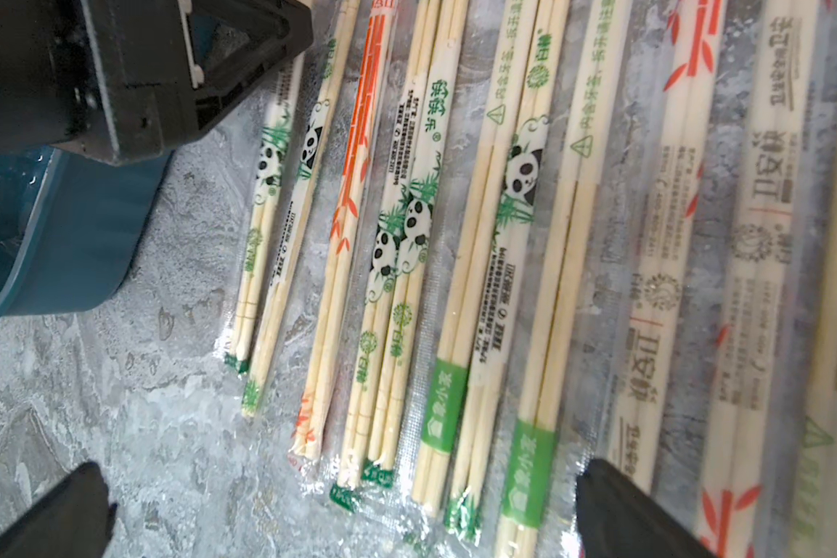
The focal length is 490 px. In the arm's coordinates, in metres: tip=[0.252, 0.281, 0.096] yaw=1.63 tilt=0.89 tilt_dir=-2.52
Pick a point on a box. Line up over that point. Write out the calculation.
Box: at (71, 252)
Where the gripper would land: (485, 434)
Error right in the image ≈ -0.184 m
Error up in the image ≈ 0.067 m
Image right, in the arm's axes = (cos(yaw), sin(yaw)) = (cos(1.63), sin(1.63)) = (-0.059, 0.998)
Image up, in the arm's axes = (-sin(yaw), cos(yaw)) = (-0.998, -0.059)
Move = error right · image right + error up · image up = -0.184 · (-0.059, 0.998) + 0.067 · (-0.998, -0.059) = (-0.056, -0.188) m
Target = tip + move = (0.252, 0.281) + (-0.056, -0.188) = (0.196, 0.093) m
Distance to move = √((-0.056)² + (-0.188)²) = 0.196 m
Lined up before the move (within 0.02 m)? 0.196 ≥ 0.02, so no
